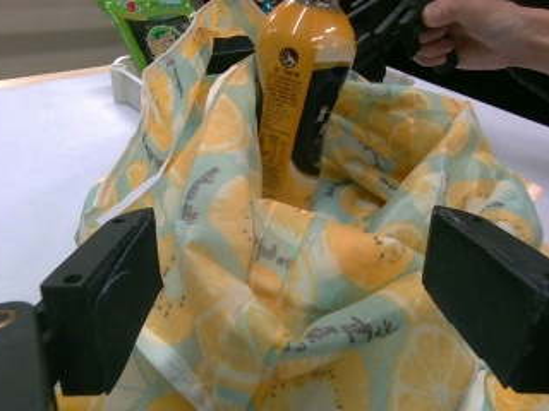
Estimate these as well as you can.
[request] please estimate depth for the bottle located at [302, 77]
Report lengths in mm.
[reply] Depth: 210mm.
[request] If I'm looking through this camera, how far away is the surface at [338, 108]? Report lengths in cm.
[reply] Close to 29.3cm.
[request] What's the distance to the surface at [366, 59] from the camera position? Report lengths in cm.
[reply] The depth is 35.6cm.
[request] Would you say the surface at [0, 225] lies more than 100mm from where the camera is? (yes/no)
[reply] Yes.
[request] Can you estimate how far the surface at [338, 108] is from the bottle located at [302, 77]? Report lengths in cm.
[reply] roughly 8.9cm
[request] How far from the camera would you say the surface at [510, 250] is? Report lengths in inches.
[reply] Maybe 3.0in.
